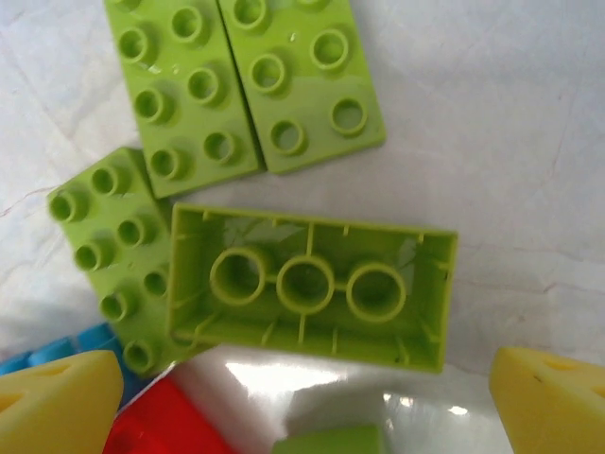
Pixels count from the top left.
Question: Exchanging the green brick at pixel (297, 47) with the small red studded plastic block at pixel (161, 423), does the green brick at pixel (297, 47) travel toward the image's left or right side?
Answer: Left.

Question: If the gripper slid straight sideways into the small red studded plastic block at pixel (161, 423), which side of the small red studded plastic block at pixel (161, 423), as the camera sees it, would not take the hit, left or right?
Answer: Left.

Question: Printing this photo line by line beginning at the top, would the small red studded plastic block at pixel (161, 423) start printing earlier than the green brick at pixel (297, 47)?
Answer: No.

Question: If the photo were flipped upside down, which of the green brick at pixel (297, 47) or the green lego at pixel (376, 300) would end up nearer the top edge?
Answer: The green lego.

